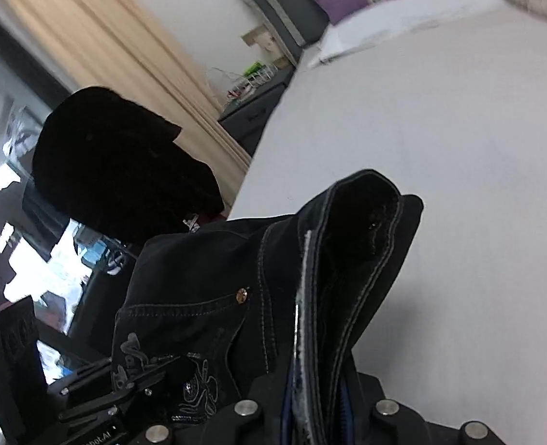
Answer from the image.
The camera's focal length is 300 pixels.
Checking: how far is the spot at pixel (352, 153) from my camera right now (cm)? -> 44.7 cm
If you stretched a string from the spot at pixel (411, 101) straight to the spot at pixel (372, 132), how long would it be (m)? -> 0.103 m
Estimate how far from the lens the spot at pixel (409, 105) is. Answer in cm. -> 45.3 cm
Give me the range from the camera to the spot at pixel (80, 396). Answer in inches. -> 6.5 in
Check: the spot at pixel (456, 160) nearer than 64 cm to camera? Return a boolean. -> true
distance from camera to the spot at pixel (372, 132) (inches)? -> 18.0 in
